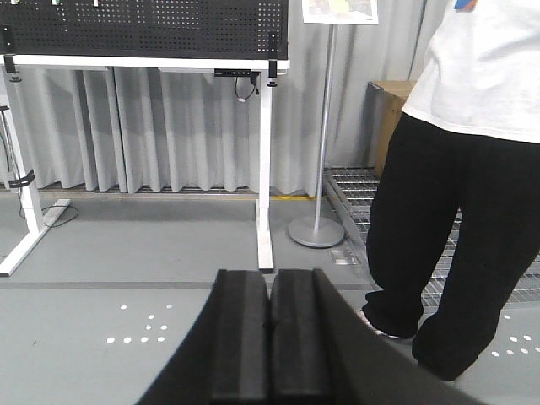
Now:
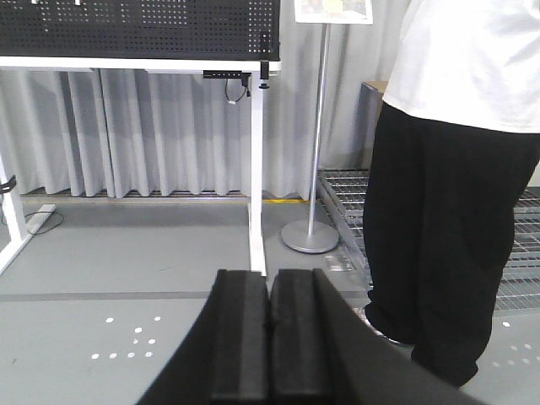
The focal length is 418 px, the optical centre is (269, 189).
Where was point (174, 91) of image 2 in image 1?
[185, 90]
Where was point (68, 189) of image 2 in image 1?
[83, 184]
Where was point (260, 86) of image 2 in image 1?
[268, 84]
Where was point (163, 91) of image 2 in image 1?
[174, 90]
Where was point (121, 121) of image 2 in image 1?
[133, 119]
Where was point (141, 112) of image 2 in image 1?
[153, 110]
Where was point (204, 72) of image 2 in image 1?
[215, 70]
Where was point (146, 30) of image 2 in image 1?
[160, 31]
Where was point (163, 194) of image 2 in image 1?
[173, 190]
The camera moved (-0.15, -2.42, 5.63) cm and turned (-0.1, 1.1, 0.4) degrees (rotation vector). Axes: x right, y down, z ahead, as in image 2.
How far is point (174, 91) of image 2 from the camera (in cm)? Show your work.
In image 1: (185, 90)
Lens distortion: small
Without the rotation = (185, 90) rotated by (0.1, -1.1, -0.4) degrees = (176, 89)
Shift in x = 176 - 174 = 2 px, too small to triangulate
Estimated depth ≈ 212.9 cm
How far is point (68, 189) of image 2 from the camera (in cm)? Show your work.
In image 1: (83, 184)
Lens distortion: small
Without the rotation = (83, 184) rotated by (0.1, -1.1, -0.4) degrees = (73, 185)
Shift in x = 73 - 68 = 5 px, too small to triangulate
Estimated depth ≈ 233.0 cm
